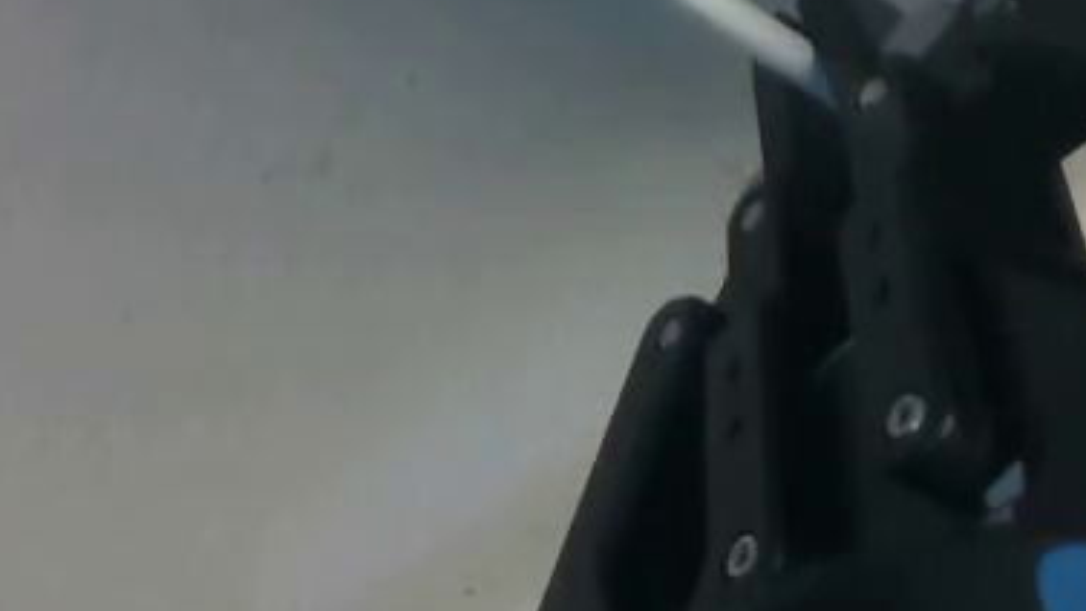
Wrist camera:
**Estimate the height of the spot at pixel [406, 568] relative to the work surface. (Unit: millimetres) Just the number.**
0

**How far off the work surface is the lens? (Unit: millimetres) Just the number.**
529

